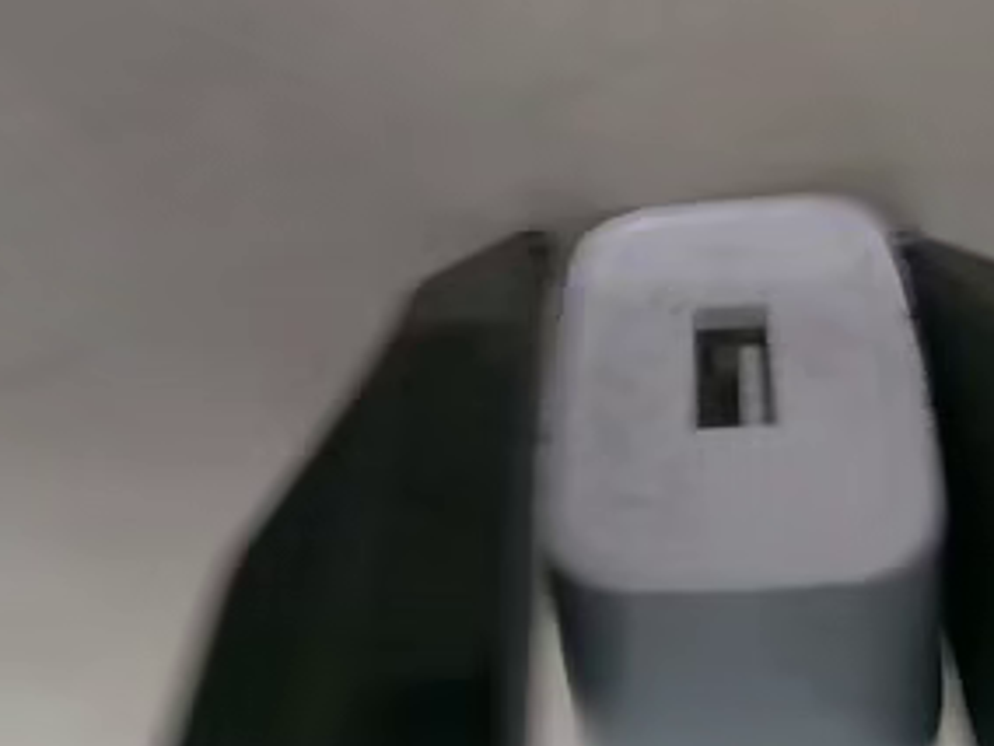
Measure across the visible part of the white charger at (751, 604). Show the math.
Real size: about 2.2 cm
Opposite edges: (559, 606), (937, 603)
Size in the image = sqrt((937 - 559)^2 + (606 - 603)^2) = 378 px
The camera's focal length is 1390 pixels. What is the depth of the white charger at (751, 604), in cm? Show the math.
Distance from the camera = focal length * real size / size in the image = 1390 * 2.2 / 378 = 8.1 cm
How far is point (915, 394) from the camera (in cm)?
8.5
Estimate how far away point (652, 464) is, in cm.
8.3
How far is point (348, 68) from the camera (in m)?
0.099
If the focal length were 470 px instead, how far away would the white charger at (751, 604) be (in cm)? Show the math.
Distance from the camera = focal length * real size / size in the image = 470 * 2.2 / 378 = 2.7 cm
